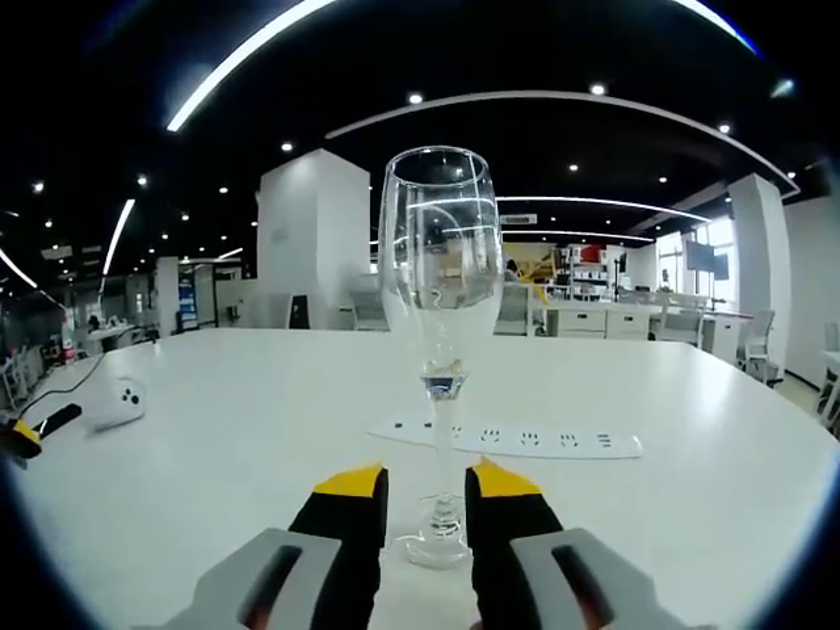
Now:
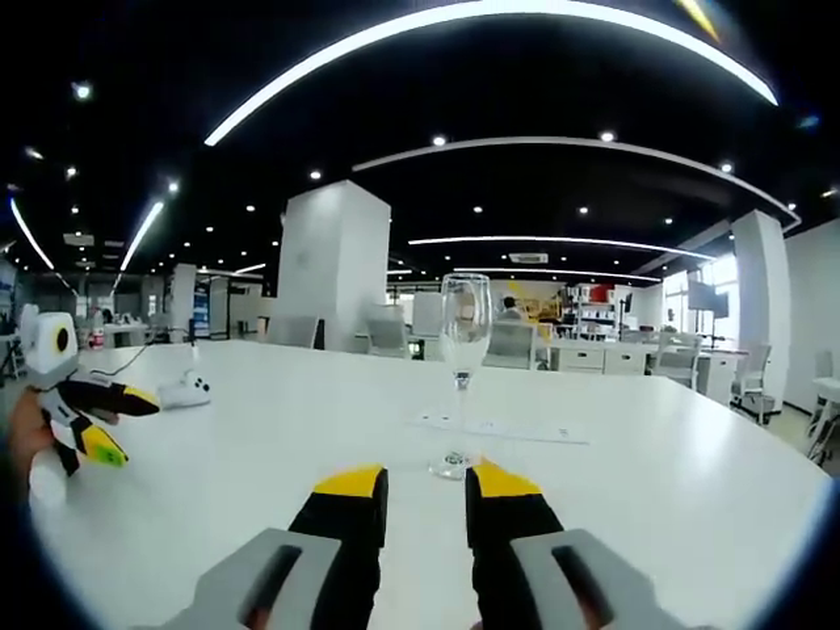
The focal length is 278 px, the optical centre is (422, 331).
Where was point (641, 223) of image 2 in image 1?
[634, 182]
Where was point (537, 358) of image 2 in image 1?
[534, 322]
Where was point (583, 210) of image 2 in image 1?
[573, 168]
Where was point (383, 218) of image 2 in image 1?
[362, 186]
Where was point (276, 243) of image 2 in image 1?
[254, 223]
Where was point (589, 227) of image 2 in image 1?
[580, 186]
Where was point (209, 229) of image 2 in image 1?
[185, 217]
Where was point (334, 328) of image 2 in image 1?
[317, 304]
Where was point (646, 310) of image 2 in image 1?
[640, 270]
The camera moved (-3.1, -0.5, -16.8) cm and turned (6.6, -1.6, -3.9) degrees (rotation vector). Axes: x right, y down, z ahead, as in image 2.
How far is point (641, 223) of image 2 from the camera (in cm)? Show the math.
Match in image 1: (634, 182)
Lens distortion: too large to triangulate
Estimated depth ~ 334.7 cm
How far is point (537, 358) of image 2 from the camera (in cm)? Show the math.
Match in image 1: (534, 322)
Lens distortion: small
Corrected for the turn = (534, 322) rotated by (-6.6, 1.6, 3.9) degrees = (543, 362)
Shift in x = 543 - 537 = 6 px, too small to triangulate
Estimated depth ~ 228.6 cm
